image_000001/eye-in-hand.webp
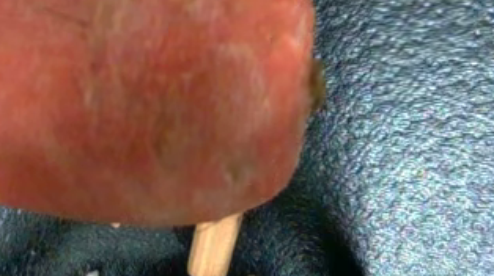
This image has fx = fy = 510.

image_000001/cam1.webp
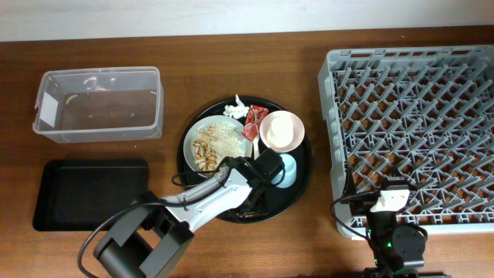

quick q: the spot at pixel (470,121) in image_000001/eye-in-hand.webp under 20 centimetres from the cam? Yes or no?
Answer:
Yes
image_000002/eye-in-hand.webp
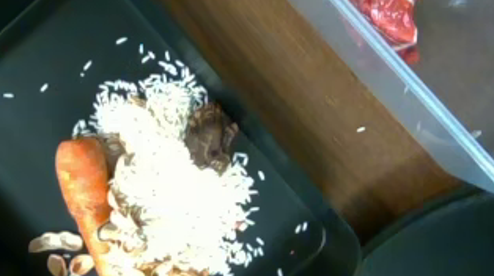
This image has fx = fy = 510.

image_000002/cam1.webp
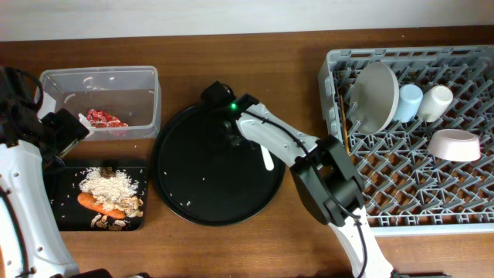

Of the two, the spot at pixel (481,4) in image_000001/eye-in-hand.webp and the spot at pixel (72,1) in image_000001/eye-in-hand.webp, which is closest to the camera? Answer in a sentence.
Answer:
It looks like the spot at pixel (72,1) in image_000001/eye-in-hand.webp is nearer.
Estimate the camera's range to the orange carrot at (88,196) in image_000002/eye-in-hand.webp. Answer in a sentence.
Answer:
I'd say 30.7 centimetres.
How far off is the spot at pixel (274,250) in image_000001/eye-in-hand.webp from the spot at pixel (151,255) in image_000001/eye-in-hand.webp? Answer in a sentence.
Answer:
The distance is about 2.2 centimetres.
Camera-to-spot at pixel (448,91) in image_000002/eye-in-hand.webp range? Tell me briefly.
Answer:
About 35.8 centimetres.
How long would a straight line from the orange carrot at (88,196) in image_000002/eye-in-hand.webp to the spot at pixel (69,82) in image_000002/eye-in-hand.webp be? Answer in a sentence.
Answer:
They're about 7.6 centimetres apart.
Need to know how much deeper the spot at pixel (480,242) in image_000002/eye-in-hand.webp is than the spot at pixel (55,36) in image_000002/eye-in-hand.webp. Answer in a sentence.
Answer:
It's 4.9 centimetres farther away.
